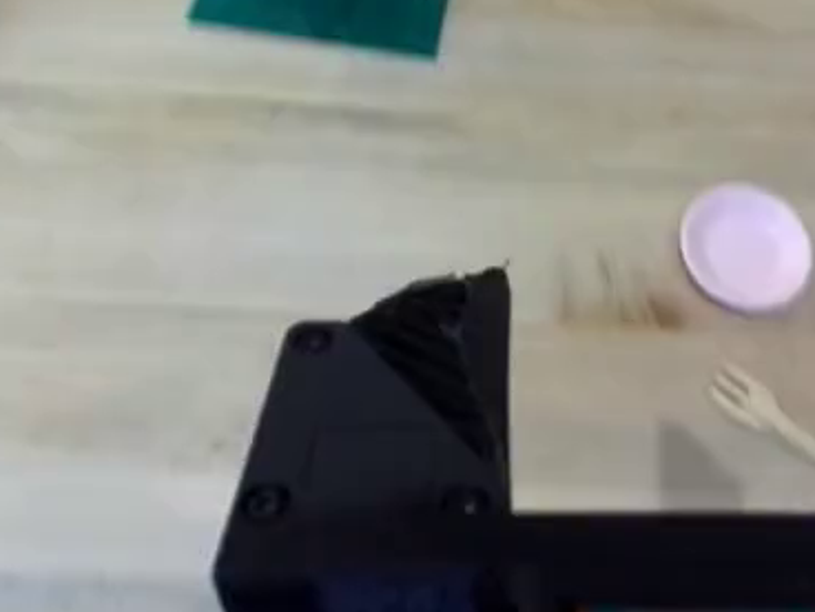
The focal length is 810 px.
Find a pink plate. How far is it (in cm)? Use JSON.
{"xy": [747, 247], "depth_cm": 48.3}
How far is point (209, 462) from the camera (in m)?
0.410
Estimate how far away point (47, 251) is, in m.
0.446
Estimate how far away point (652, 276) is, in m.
0.474
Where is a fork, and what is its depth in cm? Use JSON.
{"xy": [743, 395], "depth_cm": 45.1}
